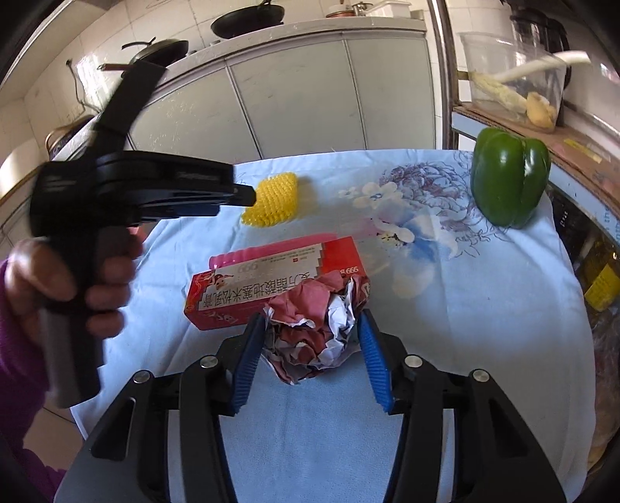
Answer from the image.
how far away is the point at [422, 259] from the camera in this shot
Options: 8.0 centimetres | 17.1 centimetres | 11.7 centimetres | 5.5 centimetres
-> 17.1 centimetres
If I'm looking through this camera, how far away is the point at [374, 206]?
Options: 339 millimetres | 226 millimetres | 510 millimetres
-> 226 millimetres
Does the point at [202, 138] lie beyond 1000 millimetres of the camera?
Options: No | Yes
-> No
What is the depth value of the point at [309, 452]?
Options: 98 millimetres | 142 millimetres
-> 98 millimetres
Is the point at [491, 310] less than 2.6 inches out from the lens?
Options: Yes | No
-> No
